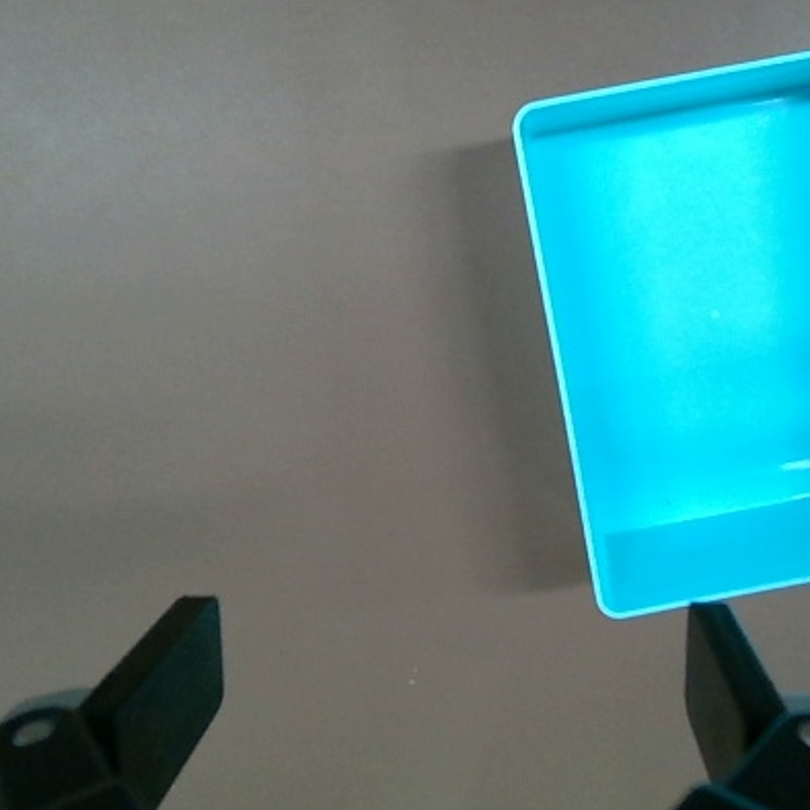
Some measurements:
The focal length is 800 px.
[INFO] move to the bin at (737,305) in tool frame (cm): 17.4 right, 3.0 up and 41.3 forward
